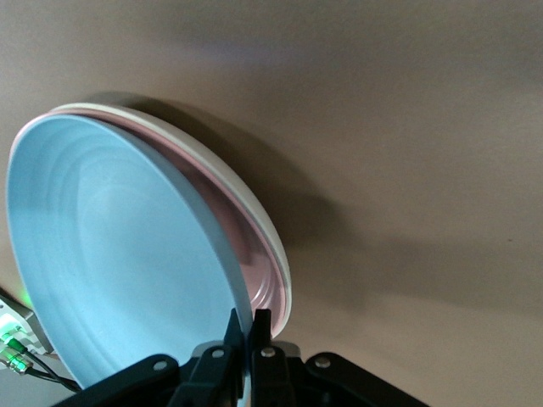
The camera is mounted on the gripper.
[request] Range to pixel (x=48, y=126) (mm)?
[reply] 159 mm
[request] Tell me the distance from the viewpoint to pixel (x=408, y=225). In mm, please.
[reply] 162 mm
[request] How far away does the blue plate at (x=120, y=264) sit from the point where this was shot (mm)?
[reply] 205 mm
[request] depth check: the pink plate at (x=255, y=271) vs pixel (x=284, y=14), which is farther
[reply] the pink plate at (x=255, y=271)
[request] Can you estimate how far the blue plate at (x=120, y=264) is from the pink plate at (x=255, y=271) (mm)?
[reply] 89 mm
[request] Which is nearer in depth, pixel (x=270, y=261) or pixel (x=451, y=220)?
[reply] pixel (x=451, y=220)
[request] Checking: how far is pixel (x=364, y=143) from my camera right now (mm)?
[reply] 147 mm
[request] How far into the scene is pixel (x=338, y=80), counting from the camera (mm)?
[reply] 136 mm
